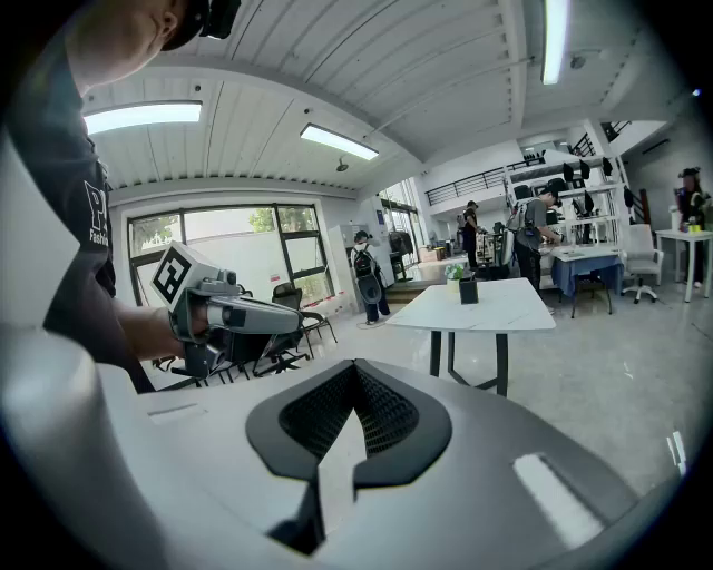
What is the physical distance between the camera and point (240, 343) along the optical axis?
7.46 inches

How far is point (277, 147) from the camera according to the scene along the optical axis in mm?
1858

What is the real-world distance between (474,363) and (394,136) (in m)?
3.158

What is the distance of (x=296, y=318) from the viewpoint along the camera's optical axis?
0.615 feet

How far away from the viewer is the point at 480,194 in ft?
18.296

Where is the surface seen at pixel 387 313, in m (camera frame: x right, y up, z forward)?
(0.531, -0.611, 2.908)

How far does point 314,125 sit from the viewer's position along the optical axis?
1340 mm

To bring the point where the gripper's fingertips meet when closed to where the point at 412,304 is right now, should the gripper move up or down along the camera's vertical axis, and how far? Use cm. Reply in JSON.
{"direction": "down", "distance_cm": 10.1}

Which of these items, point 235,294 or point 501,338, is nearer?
point 235,294

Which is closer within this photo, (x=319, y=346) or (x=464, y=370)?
(x=464, y=370)

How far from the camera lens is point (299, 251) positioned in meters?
3.408

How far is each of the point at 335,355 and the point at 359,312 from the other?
4.964ft

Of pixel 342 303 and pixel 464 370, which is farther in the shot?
pixel 342 303

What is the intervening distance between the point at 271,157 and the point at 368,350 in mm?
3062

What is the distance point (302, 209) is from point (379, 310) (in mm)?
2727

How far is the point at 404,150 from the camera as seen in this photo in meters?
2.368

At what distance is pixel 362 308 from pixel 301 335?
183.3 centimetres

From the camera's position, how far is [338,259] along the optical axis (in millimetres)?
3505

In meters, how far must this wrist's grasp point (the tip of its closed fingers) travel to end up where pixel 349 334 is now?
2.568

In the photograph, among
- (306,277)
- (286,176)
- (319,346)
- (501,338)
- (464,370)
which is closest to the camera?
(501,338)

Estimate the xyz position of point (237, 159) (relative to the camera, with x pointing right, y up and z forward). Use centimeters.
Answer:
(-169.4, 169.6, 177.7)

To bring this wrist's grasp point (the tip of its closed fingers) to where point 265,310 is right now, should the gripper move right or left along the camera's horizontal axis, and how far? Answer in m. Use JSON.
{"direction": "left", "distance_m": 0.094}

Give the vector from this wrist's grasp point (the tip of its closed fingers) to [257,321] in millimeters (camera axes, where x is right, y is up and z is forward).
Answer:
(-102, 6, 60)

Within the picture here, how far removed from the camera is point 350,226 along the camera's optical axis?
3434 millimetres

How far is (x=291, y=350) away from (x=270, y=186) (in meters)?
2.824

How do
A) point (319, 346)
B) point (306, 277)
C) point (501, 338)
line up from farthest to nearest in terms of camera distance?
point (306, 277) > point (319, 346) > point (501, 338)

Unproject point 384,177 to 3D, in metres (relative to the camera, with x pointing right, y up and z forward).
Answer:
(0.638, 2.343, 3.497)
